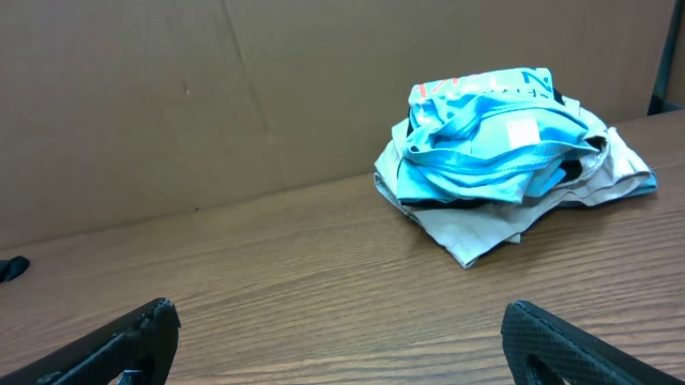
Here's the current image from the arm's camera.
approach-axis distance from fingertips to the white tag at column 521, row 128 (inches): 10
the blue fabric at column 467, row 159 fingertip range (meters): 0.28
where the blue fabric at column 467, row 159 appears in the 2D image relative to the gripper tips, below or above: above
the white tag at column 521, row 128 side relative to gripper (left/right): right
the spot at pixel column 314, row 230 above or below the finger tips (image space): above
